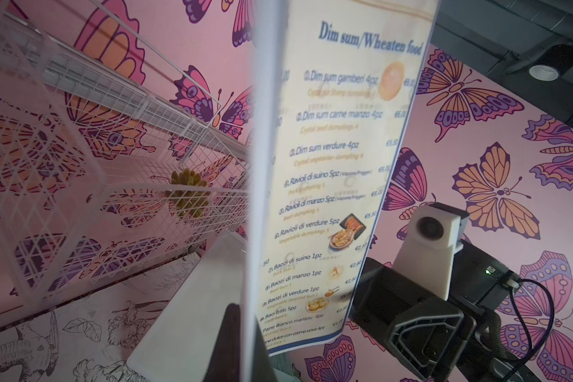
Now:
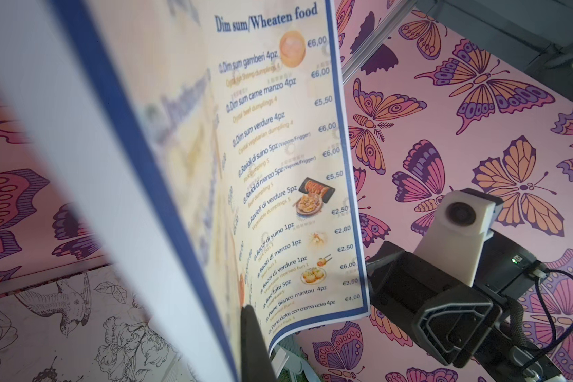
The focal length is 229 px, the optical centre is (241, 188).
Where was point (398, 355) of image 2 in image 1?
[390, 366]
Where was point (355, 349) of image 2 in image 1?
[347, 363]
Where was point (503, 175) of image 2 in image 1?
[481, 181]
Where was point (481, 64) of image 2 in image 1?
[454, 73]
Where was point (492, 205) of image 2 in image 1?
moved
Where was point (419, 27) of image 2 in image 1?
hidden
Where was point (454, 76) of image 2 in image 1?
[430, 85]
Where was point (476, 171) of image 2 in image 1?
[456, 177]
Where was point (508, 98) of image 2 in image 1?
[481, 106]
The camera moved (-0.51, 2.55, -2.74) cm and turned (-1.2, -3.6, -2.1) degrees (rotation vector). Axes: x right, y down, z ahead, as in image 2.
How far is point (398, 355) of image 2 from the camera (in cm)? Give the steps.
Match in image 1: (390, 366)
Lens distortion: small, but non-square pixels can throw off triangulation
Depth by eye: about 64.3 cm
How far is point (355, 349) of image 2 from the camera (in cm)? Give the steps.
Match in image 1: (347, 363)
Lens distortion: small, but non-square pixels can throw off triangulation
Depth by eye: about 68.9 cm
